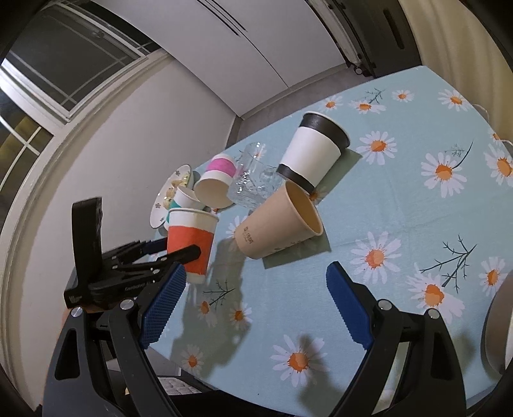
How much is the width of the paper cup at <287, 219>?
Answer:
About 5.5 cm
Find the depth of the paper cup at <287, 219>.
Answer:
About 18.9 cm
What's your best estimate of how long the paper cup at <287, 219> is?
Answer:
About 10.1 cm
